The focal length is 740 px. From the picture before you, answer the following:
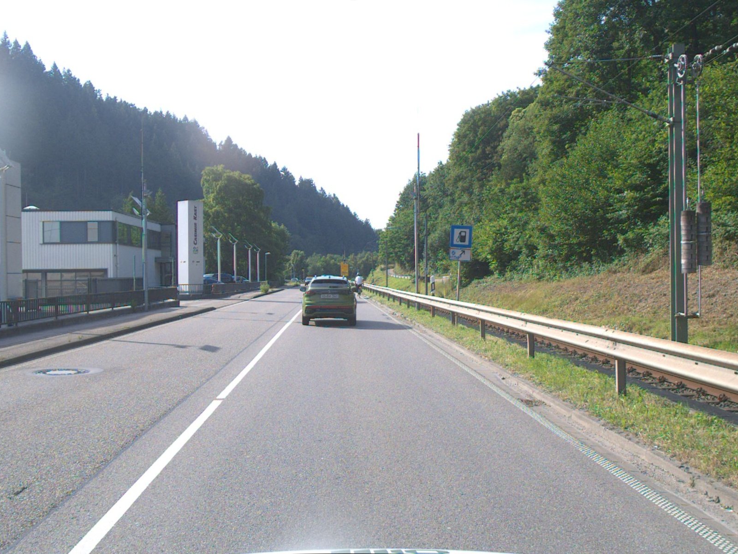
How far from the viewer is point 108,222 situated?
53.7 metres

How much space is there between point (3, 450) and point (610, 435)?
5656mm

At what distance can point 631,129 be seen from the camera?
40.9m

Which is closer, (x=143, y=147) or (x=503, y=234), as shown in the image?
(x=143, y=147)

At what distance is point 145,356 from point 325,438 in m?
7.93

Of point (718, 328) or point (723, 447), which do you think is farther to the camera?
point (718, 328)

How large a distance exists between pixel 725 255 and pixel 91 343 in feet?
74.5

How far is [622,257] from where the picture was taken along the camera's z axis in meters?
37.9

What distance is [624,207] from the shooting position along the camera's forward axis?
35854 millimetres

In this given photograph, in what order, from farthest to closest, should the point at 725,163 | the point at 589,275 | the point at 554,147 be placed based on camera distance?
the point at 554,147
the point at 589,275
the point at 725,163

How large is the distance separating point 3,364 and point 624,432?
32.0ft

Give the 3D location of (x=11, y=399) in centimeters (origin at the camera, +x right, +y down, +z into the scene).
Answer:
(-438, 143, 904)

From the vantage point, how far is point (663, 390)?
944 centimetres

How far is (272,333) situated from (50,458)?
1379cm

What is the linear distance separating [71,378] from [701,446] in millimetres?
8525

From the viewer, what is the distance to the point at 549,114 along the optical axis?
2158 inches

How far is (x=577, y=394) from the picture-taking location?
913 centimetres

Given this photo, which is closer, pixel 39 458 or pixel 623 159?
pixel 39 458

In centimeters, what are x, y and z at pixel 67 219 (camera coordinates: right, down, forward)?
(-2191, -401, 5350)

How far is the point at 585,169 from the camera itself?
39431 millimetres

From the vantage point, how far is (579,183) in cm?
4024

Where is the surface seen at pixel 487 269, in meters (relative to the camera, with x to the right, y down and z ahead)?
(11.04, -0.64, 69.73)

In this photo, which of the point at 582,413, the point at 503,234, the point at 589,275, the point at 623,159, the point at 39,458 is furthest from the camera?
the point at 503,234
